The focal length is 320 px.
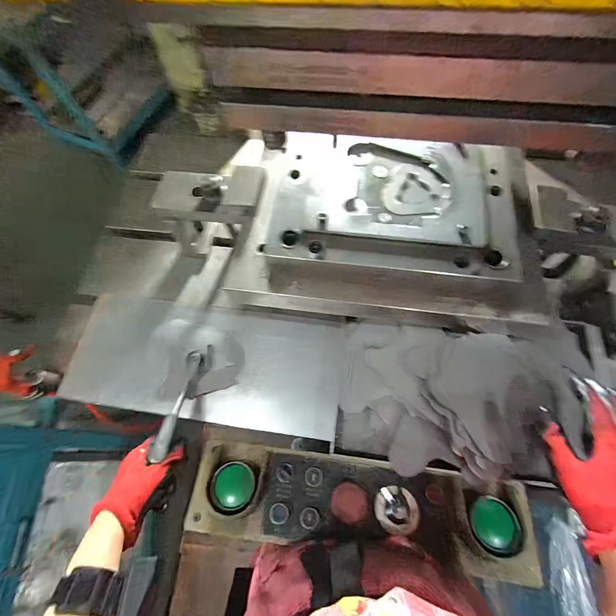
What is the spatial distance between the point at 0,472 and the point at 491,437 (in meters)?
0.87

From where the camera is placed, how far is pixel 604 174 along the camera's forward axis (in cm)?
60.3

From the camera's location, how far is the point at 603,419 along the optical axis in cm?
33.2

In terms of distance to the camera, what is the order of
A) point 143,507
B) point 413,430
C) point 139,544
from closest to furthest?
point 143,507, point 413,430, point 139,544

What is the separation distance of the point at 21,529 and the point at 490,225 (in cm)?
100.5

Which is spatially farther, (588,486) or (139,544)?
(139,544)

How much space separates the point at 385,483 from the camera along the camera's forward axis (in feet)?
1.79

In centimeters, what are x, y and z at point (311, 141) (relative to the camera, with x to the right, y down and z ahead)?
(0.5, -25.7, 49.9)

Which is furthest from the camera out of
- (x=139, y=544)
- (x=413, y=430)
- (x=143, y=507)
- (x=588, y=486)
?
(x=139, y=544)

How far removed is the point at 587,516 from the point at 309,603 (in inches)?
11.71

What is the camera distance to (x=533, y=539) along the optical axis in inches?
20.56

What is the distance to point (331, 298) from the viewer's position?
1.547 feet

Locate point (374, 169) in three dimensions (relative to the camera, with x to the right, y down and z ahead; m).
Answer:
(0.096, -0.201, 0.469)

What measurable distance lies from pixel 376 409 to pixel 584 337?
0.35 meters

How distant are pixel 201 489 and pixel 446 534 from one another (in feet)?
1.35

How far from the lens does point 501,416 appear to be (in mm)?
422

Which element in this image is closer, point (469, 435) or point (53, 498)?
point (469, 435)

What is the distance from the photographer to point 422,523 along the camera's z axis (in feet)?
1.70

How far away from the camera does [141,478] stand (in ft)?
1.36

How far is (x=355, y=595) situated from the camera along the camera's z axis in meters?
0.33

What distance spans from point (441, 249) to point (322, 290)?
166 mm

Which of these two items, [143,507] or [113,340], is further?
[113,340]

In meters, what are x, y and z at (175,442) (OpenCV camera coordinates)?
(-0.184, 0.188, 0.451)
